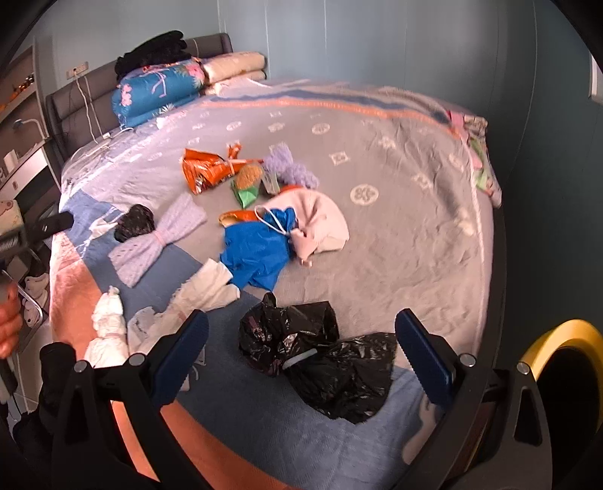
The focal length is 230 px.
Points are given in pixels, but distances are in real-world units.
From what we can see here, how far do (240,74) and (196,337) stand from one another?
199.7 cm

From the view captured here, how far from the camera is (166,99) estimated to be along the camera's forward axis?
1.076 meters

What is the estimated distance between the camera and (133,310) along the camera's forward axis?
0.207m

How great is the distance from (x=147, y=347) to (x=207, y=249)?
0.147m

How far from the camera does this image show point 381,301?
209 millimetres

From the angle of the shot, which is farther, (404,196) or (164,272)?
(404,196)

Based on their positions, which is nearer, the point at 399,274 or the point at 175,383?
the point at 175,383

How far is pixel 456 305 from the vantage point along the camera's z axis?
0.637 ft

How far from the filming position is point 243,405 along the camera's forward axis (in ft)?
0.481

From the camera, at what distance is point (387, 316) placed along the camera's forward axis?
19.7cm

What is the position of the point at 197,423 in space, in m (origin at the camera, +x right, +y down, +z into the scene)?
(-0.084, 0.142, 0.128)

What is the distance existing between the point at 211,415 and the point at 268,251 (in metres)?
0.168

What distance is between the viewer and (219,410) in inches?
5.57

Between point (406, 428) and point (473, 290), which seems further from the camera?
point (473, 290)

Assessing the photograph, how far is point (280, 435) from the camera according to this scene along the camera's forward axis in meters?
0.129

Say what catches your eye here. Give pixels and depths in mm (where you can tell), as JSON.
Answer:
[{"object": "blue bag", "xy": [260, 248], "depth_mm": 235}, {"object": "yellow-rimmed container", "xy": [565, 369]}, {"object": "black bag", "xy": [321, 359], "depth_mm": 152}, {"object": "pink bag", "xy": [321, 219], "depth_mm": 239}]

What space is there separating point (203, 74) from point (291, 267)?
1.651 metres

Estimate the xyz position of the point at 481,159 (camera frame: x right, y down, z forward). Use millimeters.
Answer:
(450, -216, 427)
